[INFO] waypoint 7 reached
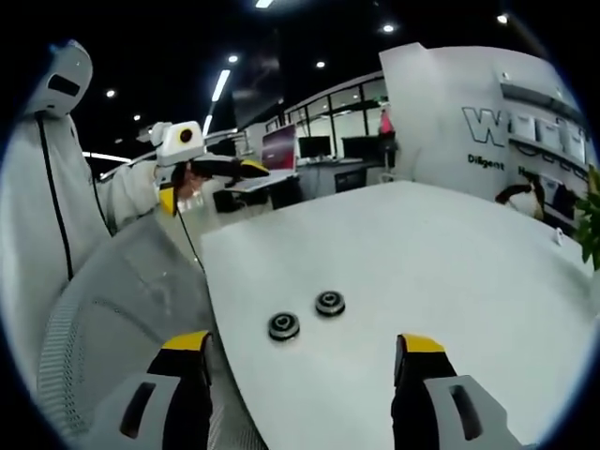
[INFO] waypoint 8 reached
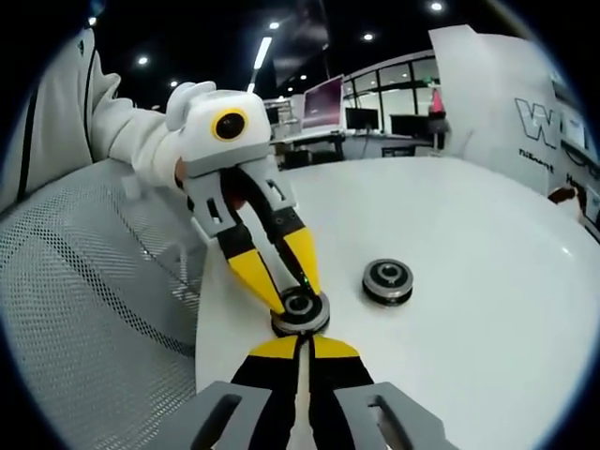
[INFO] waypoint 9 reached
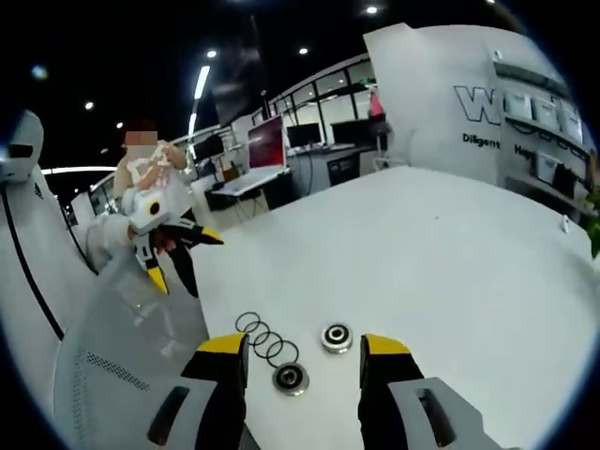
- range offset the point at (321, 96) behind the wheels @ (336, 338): 3196 mm
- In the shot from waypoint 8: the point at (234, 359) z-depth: 114 mm
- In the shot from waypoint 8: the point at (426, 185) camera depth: 384 mm
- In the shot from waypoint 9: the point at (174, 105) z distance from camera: 2698 mm
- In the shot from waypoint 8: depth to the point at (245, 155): 152 mm
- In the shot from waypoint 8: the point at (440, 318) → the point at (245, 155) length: 207 mm
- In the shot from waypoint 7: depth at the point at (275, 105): 613 mm
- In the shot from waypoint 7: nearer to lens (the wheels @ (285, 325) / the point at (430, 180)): the wheels @ (285, 325)
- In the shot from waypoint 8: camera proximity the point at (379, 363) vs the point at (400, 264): the point at (379, 363)
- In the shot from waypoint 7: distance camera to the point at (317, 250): 445 mm
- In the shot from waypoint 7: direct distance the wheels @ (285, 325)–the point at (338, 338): 71 mm
